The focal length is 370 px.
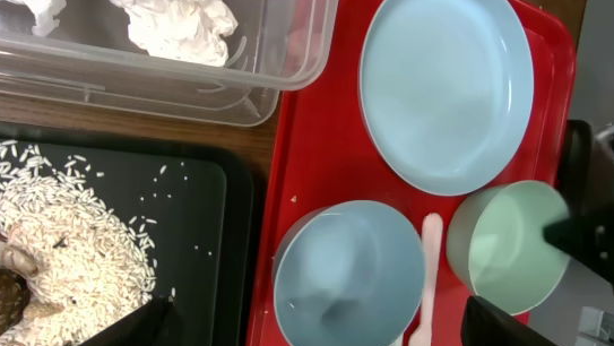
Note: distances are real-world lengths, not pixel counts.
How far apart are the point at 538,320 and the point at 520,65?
26.3 cm

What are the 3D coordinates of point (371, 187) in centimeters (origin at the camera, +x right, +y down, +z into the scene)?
(5.4, 1.2, 30.4)

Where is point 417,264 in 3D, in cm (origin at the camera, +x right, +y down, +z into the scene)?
(8.5, 6.9, 27.4)

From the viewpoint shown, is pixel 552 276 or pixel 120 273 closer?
pixel 120 273

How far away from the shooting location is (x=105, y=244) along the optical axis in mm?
233

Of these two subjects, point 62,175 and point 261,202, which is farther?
point 261,202

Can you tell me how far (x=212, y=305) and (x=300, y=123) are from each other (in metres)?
0.148

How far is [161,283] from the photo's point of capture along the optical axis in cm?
25.1

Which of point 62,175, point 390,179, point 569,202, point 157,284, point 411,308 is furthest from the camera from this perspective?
point 569,202

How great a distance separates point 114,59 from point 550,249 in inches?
15.14

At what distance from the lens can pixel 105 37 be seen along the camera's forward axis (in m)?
0.228

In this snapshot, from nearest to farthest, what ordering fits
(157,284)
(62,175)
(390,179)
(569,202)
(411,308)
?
(62,175), (157,284), (411,308), (390,179), (569,202)

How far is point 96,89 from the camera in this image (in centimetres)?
22.8

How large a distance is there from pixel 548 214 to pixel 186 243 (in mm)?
315

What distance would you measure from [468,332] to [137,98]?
226 millimetres

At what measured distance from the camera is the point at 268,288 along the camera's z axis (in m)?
0.278

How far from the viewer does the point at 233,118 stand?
0.259 m

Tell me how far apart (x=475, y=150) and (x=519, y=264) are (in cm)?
12.6

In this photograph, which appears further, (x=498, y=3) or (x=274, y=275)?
(x=498, y=3)

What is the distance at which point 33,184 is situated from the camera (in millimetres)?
221

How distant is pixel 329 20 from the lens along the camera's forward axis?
0.561 feet

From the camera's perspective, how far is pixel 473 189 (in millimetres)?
323

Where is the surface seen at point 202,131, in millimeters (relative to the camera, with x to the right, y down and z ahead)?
(-71, -28, 254)
